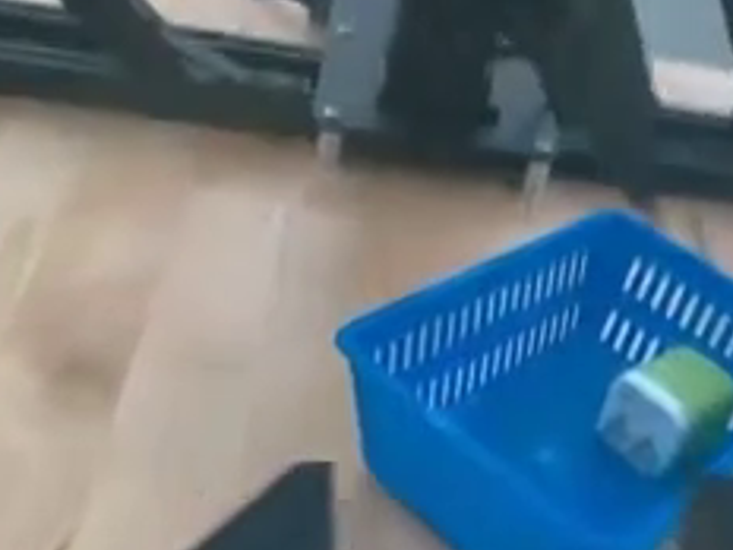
Need depth of the blue basket at (586,412) from the camera.
Answer: Looks like 391 mm.
Tell me the distance between the camera and point (551,238).
Answer: Close to 386 mm.
Point (71,7) is how far from the camera?
Answer: I'd estimate 512 mm.
What's the camera depth reading for point (345,226)?
Answer: Looks like 479 mm.
